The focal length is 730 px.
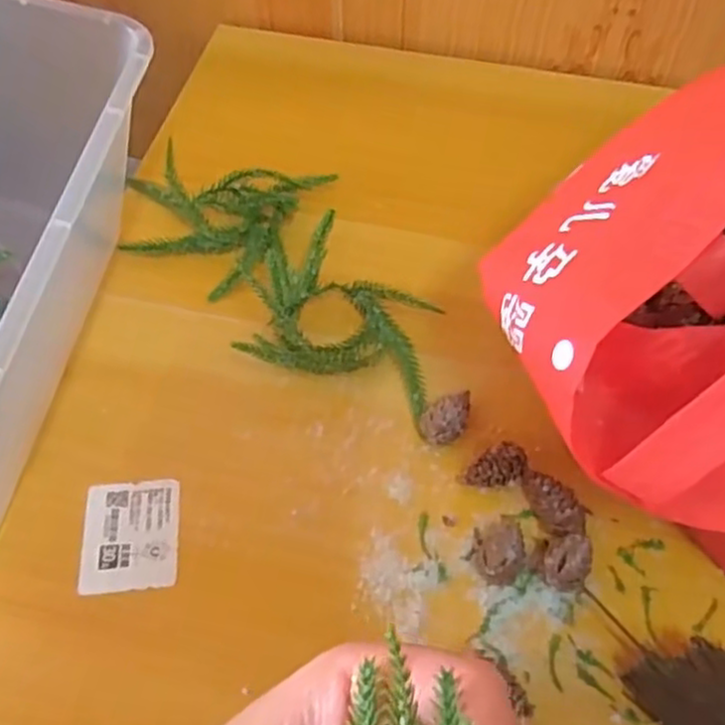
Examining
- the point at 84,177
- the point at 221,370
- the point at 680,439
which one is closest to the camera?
the point at 680,439

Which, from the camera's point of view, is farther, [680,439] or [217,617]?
[217,617]

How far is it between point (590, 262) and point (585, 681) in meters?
0.198

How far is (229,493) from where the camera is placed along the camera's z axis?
0.392 m

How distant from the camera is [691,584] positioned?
1.206ft

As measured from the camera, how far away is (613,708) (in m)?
0.339

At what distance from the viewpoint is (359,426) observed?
416 mm

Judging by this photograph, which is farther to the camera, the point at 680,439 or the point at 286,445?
the point at 286,445

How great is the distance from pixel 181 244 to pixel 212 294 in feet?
0.156

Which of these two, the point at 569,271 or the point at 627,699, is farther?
the point at 627,699

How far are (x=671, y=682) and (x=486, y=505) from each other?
0.118 meters

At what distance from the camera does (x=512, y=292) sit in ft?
1.046

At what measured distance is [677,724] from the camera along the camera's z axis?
0.325m

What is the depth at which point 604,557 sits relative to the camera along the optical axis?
37.5 centimetres

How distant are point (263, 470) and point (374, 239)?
0.183m

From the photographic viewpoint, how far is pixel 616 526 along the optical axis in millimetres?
384

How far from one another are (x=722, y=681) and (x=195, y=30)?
0.620 m

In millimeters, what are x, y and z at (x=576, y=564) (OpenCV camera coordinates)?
(104, 98, 354)

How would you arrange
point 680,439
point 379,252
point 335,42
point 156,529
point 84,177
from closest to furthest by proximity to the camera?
point 680,439
point 84,177
point 156,529
point 379,252
point 335,42

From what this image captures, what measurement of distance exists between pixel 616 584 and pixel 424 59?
429mm

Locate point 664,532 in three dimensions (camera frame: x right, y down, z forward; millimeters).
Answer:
(158, 89, 381)

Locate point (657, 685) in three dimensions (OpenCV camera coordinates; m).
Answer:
(0.134, 0.147, 0.330)

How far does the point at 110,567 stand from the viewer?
372 millimetres
